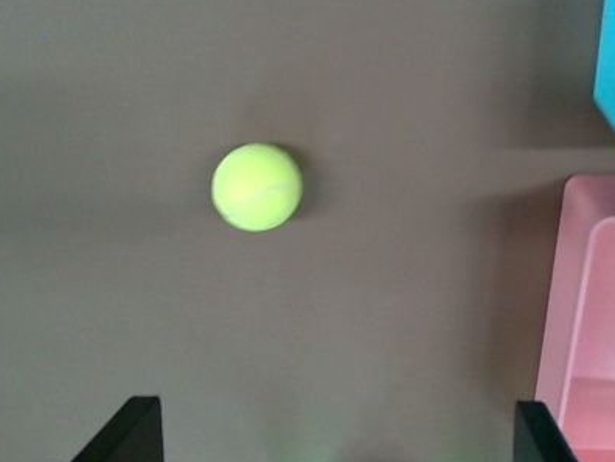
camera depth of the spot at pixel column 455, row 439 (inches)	24.1
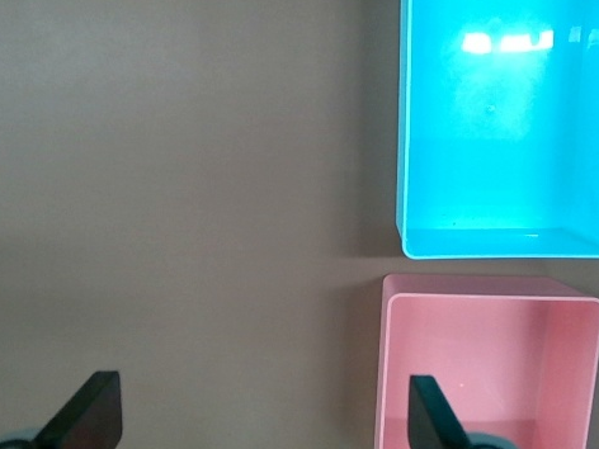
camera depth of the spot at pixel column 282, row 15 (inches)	22.7
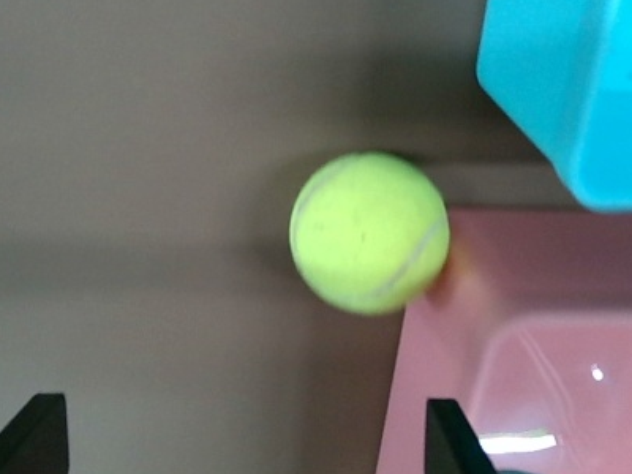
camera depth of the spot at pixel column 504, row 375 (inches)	14.1
